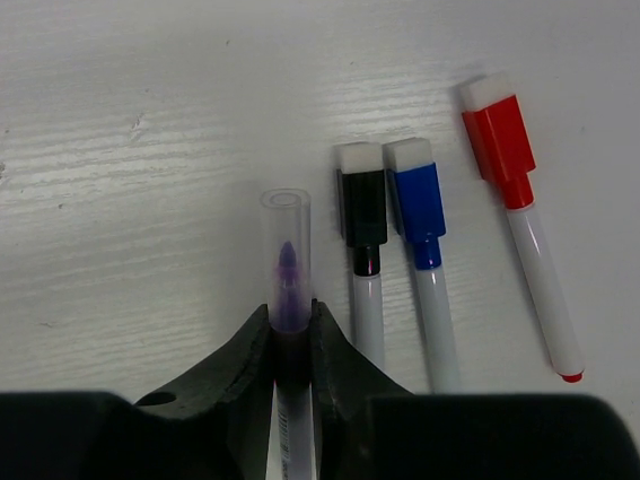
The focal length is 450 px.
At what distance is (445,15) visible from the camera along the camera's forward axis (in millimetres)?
132

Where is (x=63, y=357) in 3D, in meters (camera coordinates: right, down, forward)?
(-0.087, 0.040, 0.147)

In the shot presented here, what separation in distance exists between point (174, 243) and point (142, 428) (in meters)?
0.107

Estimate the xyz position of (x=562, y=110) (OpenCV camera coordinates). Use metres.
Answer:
(0.077, -0.041, 0.143)

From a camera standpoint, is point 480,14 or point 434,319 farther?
point 434,319

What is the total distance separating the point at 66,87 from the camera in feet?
0.411

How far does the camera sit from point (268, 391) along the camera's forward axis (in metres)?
0.111

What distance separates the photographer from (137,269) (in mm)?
141

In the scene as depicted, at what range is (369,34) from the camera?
0.131 metres

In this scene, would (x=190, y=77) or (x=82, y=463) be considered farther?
(x=190, y=77)

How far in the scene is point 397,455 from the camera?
3.1 cm

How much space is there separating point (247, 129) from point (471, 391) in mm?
124

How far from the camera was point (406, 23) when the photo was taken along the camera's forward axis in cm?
13.1

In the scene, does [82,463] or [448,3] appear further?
[448,3]

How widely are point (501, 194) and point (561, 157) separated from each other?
0.081 ft

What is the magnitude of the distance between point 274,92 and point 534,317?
12.0cm

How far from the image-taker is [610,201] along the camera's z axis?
0.153m

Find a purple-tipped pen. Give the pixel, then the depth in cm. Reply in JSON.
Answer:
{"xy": [288, 277], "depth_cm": 13.2}

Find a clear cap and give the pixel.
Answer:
(285,212)
